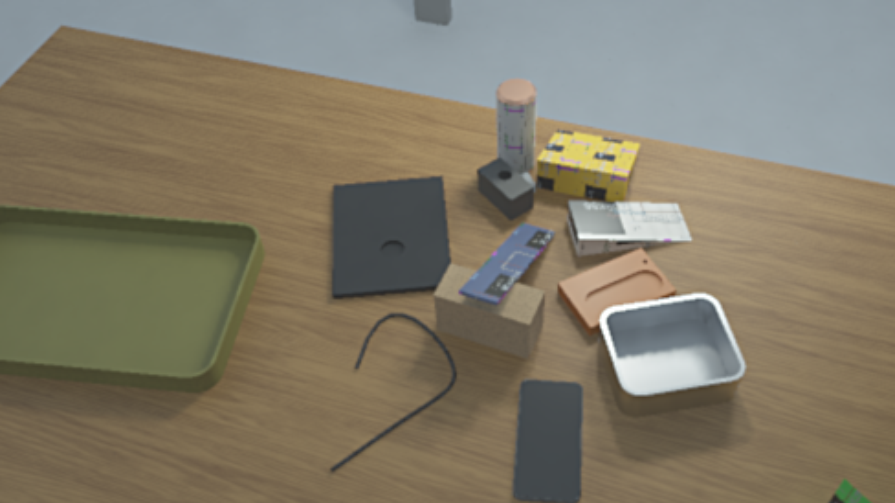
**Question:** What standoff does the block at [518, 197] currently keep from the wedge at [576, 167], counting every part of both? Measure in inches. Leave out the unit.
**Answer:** 1.1

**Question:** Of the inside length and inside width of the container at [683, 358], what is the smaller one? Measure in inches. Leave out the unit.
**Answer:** 4.5

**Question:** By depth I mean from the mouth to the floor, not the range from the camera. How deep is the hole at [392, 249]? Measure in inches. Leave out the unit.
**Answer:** 0.2

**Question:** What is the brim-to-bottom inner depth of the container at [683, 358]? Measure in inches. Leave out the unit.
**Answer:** 1.7

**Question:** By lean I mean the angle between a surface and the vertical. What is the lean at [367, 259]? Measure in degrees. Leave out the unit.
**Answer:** 90

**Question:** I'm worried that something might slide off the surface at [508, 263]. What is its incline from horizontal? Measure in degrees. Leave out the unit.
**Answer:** 25

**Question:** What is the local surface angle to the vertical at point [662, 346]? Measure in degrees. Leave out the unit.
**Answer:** 90

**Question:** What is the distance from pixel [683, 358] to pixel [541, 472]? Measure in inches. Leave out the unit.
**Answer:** 9.0

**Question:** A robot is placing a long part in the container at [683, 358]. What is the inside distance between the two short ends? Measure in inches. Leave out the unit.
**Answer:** 5.2

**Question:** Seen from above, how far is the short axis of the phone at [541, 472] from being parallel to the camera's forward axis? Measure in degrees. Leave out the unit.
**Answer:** 84

